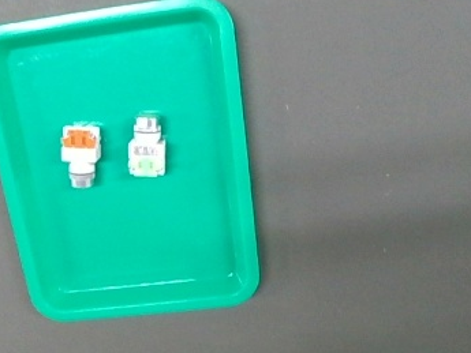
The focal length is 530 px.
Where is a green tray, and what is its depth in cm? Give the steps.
Location: (122, 247)
Edge pixels: (99, 11), (142, 313)
Span in pixels = √((142 − 99)² + (313 − 11)²) = 305 px
Real span ≈ 32.8 cm
Distance from the camera = focal length × real span / span in pixels = 530 × 32.8 / 305 = 57.0 cm
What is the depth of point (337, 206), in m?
0.580
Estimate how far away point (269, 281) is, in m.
0.612
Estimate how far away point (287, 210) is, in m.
0.586
